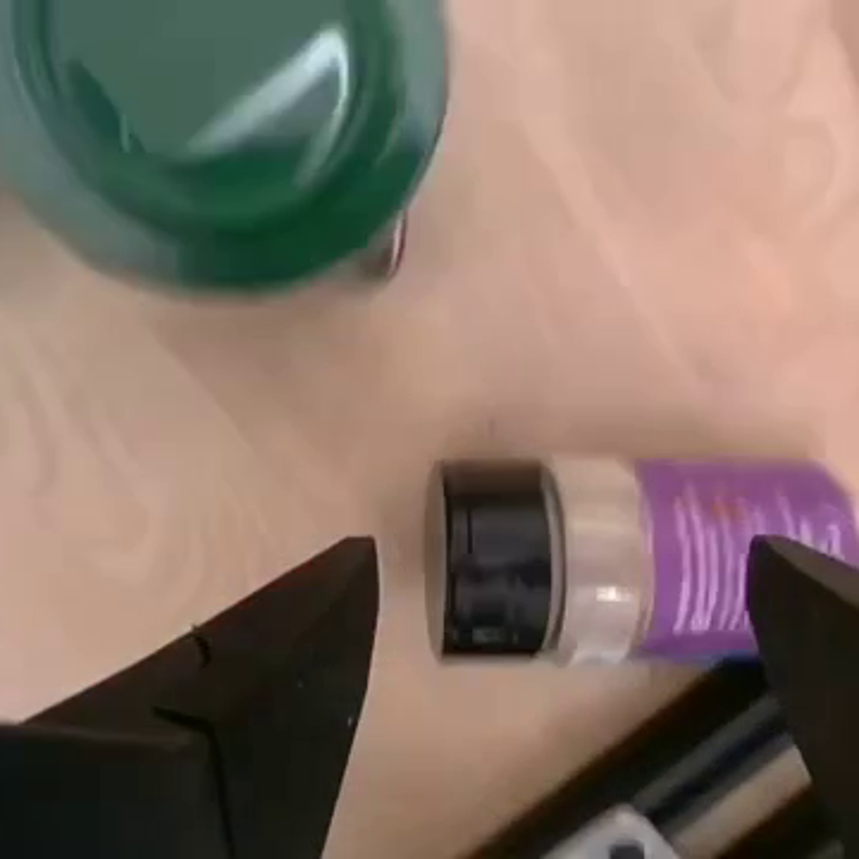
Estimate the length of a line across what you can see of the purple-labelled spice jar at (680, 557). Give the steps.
Physical size ≈ 4.3 cm
Endpoints: (679, 661), (682, 461)
Apparent size = √((682 − 679)² + (661 − 461)²) = 200 px
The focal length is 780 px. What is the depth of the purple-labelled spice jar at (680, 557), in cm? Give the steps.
Depth = focal length × physical size ÷ apparent size = 780 × 4.3 ÷ 200 = 16.8 cm
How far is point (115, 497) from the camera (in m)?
0.175
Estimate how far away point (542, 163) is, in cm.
17.8
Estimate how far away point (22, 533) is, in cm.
17.3
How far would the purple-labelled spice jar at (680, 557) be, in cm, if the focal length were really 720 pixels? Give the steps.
Depth = focal length × physical size ÷ apparent size = 720 × 4.3 ÷ 200 = 15.5 cm
